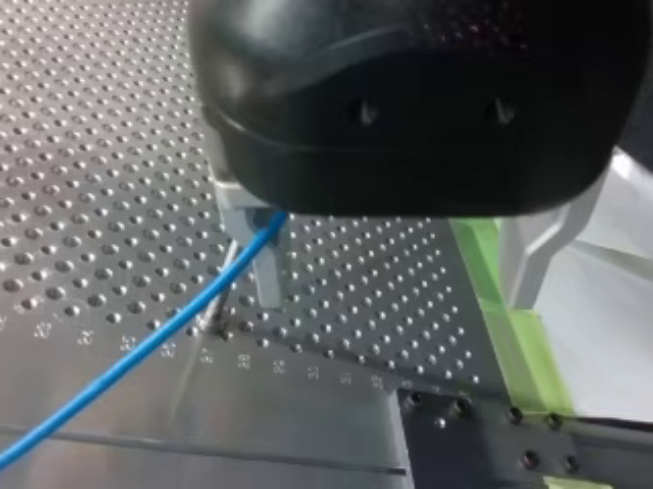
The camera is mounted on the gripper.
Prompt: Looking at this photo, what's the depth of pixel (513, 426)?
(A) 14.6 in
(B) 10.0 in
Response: A

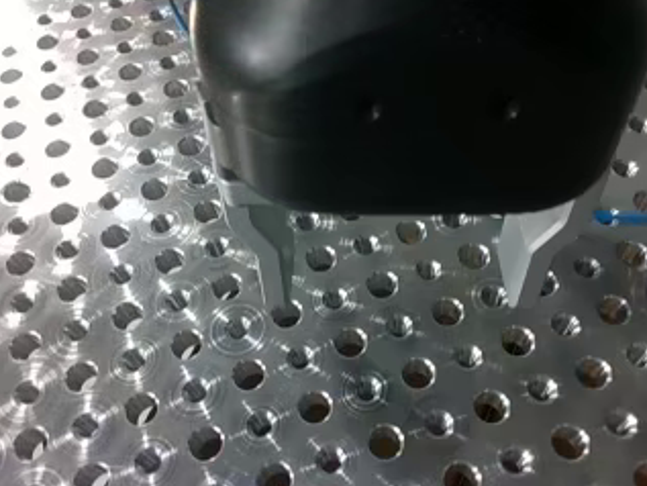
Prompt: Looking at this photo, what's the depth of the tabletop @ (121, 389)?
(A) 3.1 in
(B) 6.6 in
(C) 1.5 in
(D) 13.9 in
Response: B

